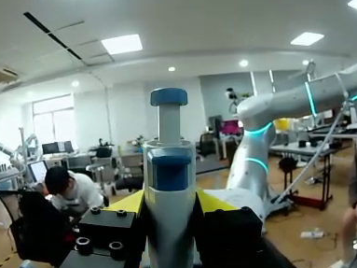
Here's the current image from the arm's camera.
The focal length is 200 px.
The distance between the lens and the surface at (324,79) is 44.7 cm.
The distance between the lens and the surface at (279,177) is 336.1 cm.
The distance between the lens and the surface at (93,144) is 507.6 cm.
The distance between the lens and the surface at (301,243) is 136.4 cm.
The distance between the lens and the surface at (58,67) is 319.7 cm.
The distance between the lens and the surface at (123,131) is 516.7 cm.
